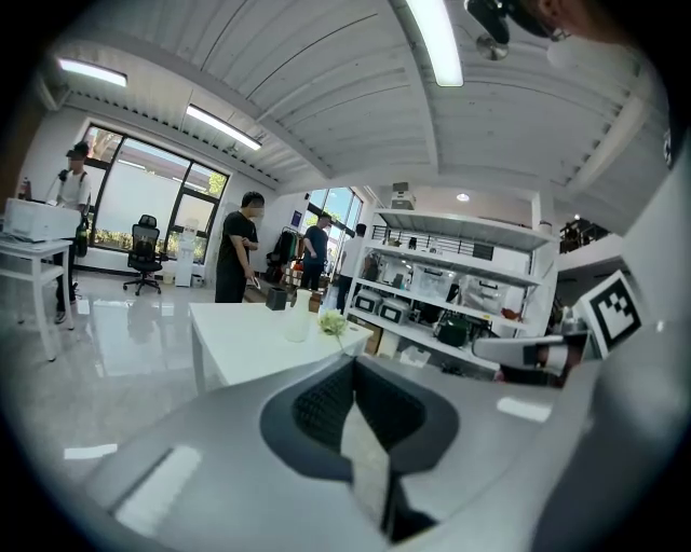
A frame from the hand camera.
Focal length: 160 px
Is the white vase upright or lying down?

Upright

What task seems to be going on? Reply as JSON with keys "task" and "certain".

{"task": "possibly arranging a flower in a vase", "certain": false}

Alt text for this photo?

A fisheye gripper view of a bright workshop with people standing around, white tables and storage shelves.

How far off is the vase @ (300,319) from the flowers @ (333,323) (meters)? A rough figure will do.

0.2

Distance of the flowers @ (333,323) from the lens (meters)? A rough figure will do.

0.8

